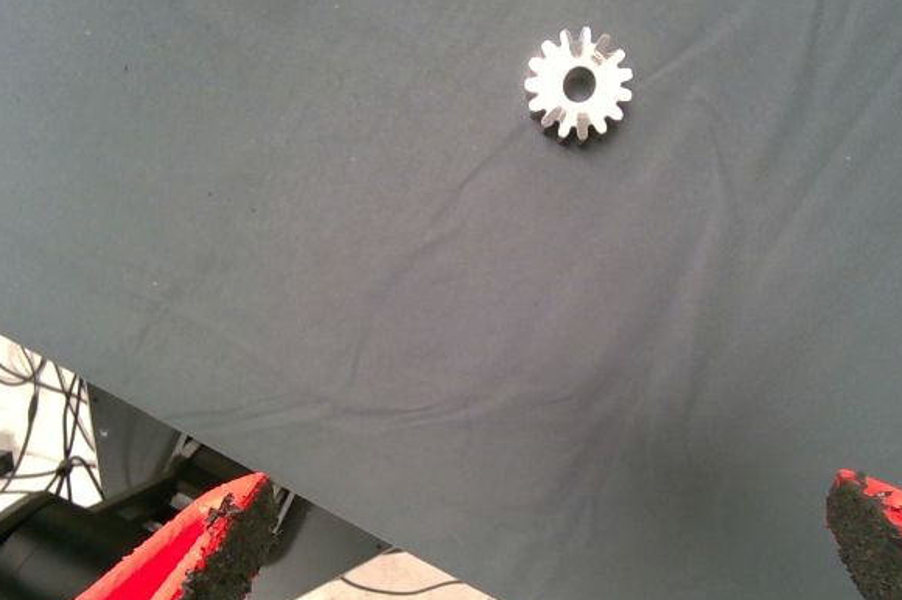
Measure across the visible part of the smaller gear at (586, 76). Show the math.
Real span ~ 4.7 cm
Endpoints: (543, 112), (619, 50)
Span in the image = sqrt((619 - 543)**2 + (112 - 50)**2) = 98 px
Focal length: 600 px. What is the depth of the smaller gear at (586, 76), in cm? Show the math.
Depth = focal length * real span / span in the image = 600 * 4.7 / 98 = 28.8 cm
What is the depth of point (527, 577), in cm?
37.9
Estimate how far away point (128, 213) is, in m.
0.335
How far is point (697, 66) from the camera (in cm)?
30.9
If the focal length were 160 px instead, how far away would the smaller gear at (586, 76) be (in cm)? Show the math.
Depth = focal length * real span / span in the image = 160 * 4.7 / 98 = 7.7 cm
